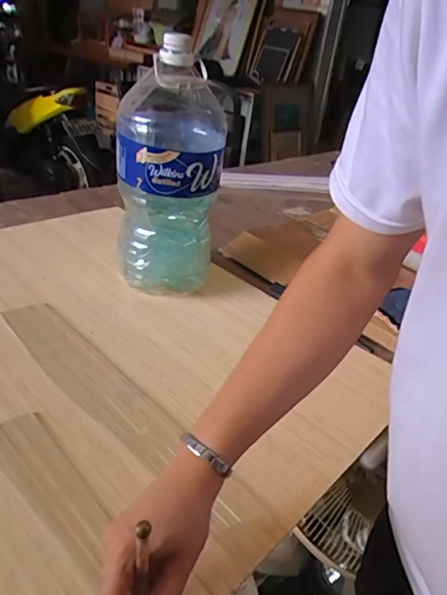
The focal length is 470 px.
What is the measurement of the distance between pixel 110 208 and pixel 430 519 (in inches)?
37.95

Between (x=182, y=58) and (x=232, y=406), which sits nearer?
(x=232, y=406)

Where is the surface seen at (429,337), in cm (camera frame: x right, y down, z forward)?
(13.3, 2.5, 29.9)

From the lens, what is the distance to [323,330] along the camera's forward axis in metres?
0.428

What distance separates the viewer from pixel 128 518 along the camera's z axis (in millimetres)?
382

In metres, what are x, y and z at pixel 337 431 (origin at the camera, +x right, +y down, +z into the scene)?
(0.147, 0.172, 0.606)

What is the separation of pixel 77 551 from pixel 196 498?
146 millimetres

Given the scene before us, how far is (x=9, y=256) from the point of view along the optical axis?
87.8cm

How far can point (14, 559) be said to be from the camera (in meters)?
0.438

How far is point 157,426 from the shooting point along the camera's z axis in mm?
583

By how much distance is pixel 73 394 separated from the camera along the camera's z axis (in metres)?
0.617

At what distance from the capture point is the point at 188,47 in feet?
2.209

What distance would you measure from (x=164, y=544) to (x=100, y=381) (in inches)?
12.48

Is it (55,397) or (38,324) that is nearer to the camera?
(55,397)

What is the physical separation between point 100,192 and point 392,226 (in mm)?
1002

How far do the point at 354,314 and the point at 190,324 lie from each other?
40.1cm

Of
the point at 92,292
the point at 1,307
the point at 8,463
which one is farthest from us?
the point at 92,292

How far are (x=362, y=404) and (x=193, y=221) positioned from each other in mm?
388

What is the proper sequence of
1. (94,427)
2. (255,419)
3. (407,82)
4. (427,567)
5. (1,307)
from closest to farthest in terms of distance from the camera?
(407,82), (427,567), (255,419), (94,427), (1,307)

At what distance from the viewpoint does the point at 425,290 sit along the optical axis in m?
0.291

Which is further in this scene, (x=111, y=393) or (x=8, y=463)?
(x=111, y=393)

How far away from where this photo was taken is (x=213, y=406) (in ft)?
1.419

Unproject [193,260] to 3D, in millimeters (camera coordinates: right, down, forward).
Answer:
(-51, -64, 804)
